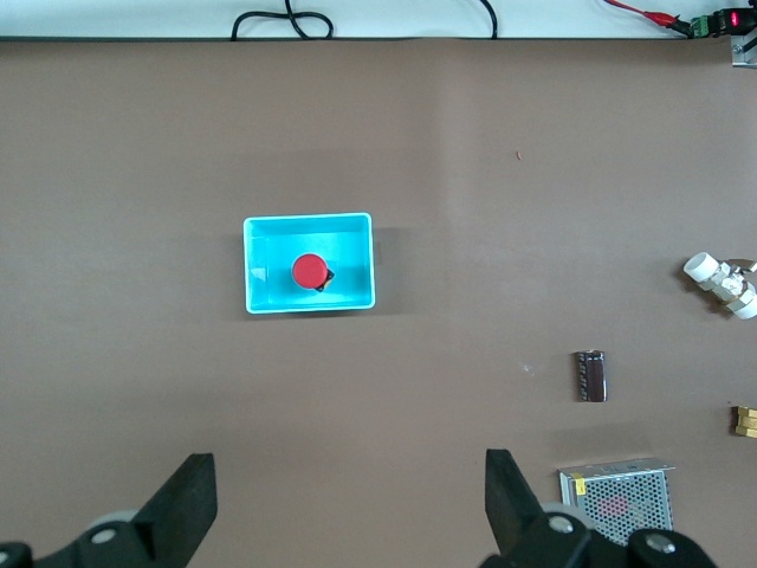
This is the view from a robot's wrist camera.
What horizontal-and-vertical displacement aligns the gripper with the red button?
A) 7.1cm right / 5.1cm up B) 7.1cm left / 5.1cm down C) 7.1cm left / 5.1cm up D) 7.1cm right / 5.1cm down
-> C)
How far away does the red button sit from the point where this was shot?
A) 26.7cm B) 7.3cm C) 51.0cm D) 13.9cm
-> C)
